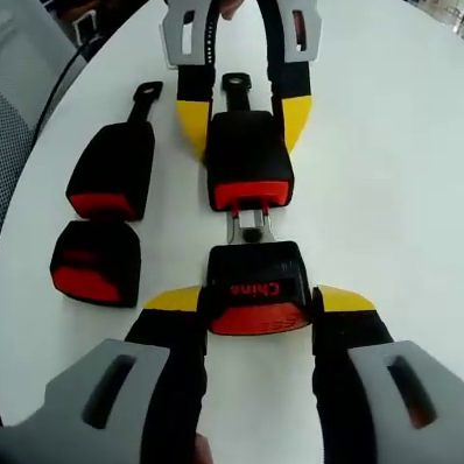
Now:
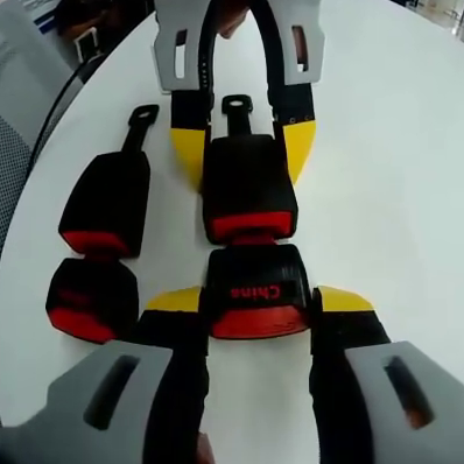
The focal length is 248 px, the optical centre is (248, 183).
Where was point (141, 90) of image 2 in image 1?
[144, 69]
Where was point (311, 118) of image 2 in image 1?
[308, 93]
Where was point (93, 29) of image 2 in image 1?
[93, 12]
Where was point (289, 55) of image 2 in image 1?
[289, 36]
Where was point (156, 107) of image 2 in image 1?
[160, 84]
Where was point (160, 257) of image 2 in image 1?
[162, 221]
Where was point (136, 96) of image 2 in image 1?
[139, 74]
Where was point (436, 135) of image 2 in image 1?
[429, 123]
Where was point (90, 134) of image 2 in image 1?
[94, 109]
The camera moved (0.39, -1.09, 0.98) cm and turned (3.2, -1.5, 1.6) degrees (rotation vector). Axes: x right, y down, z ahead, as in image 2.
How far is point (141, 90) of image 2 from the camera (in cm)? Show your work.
In image 1: (144, 69)
Lens distortion: too large to triangulate
Depth by eye ~ 26.3 cm
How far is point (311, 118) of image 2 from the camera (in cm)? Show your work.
In image 1: (308, 93)
Lens distortion: too large to triangulate
Depth by eye ~ 14.6 cm
